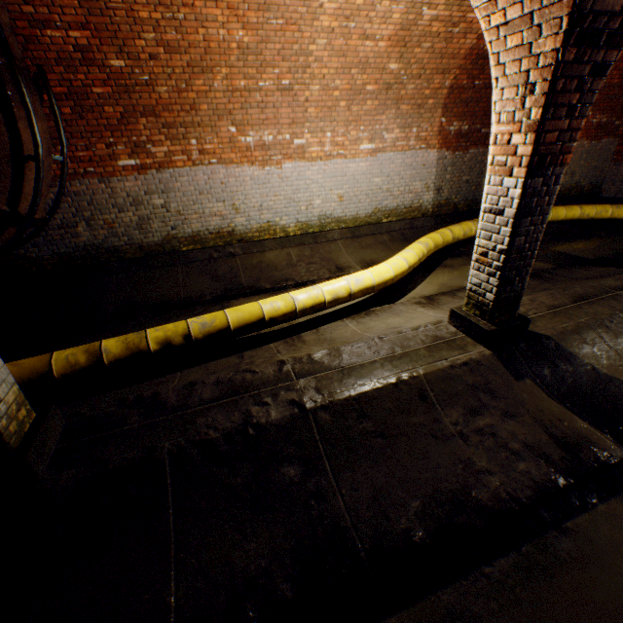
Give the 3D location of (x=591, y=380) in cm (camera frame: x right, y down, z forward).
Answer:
(310, 76, 345)

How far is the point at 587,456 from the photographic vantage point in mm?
2742

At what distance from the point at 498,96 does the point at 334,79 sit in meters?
4.33

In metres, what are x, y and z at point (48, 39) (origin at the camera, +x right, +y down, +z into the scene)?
(-3.75, -3.88, 4.44)

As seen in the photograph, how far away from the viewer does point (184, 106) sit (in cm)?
565

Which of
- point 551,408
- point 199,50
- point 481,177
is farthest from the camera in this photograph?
point 481,177

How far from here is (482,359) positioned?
3.46 meters

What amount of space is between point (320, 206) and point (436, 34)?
12.6 ft

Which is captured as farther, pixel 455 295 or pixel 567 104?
pixel 455 295

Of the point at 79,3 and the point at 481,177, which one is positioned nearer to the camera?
the point at 79,3

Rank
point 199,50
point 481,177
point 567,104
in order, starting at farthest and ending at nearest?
point 481,177 > point 199,50 > point 567,104

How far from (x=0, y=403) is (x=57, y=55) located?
524cm

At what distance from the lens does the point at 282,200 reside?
7.11 metres

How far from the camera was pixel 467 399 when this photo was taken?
10.4 ft

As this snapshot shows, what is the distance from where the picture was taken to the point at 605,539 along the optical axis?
7.53 feet

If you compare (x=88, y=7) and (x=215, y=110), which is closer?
(x=88, y=7)

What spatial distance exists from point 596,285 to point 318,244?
523cm

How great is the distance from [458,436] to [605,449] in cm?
128

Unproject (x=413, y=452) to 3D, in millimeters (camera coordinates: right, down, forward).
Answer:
(911, 1259, 2789)

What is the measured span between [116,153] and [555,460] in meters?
7.69

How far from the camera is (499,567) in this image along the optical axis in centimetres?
218

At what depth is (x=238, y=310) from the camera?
4.23m

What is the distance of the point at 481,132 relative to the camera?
800cm
